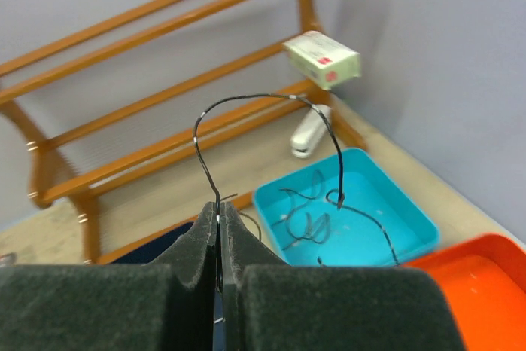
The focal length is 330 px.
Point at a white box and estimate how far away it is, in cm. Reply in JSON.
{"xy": [323, 59], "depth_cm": 42.9}
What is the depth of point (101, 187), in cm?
64.6
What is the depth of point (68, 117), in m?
0.544
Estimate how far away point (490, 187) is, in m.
0.460
